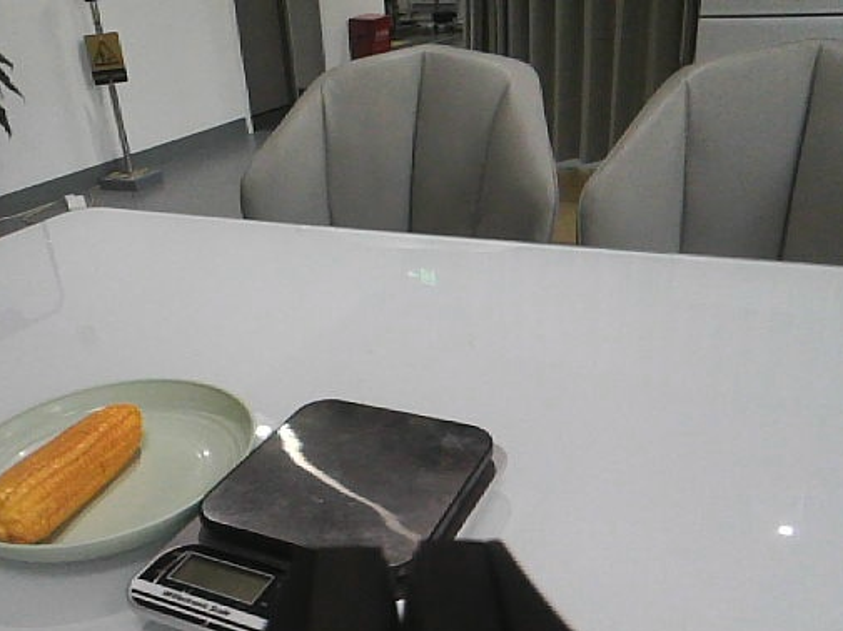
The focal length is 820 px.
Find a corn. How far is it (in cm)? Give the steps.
Position in the image: (45, 488)
Endpoints: (40, 448), (88, 501)
Size in the image = sqrt((88 - 40)^2 + (501 - 448)^2) = 72 px
Actual size ≈ 4.4 cm
Depth = focal length * actual size / size in the image = 820 * 4.4 / 72 = 50.1 cm
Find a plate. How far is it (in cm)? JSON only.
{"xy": [197, 426], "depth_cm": 59.7}
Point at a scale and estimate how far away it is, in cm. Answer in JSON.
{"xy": [349, 474], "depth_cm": 47.7}
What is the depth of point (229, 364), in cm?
70.9
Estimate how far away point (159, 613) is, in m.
0.412
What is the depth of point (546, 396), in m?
0.623
